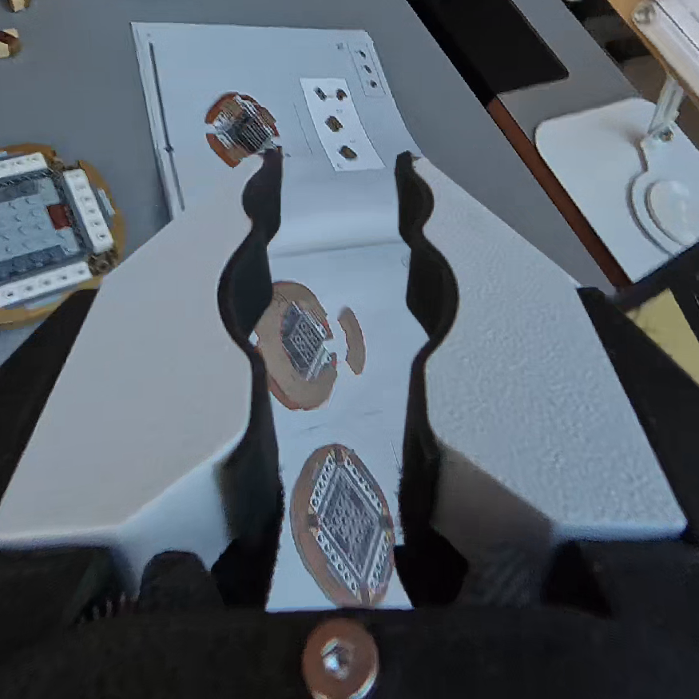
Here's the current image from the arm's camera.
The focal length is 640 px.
(1) how far the open instruction booklet at [247, 61] from the spot at [308, 433]
Solution: 258 millimetres
(2) how far the spot at [650, 234] from the spot at [407, 598]
Solution: 316 millimetres
(3) how far the spot at [44, 16] from the spot at [595, 294]
Solution: 427 millimetres
(4) how far the spot at [256, 312] from the spot at [482, 294]
Solution: 39 millimetres
(5) I need to know which of the spot at [650, 234] and the spot at [308, 433] is farther from the camera.
Solution: the spot at [650, 234]
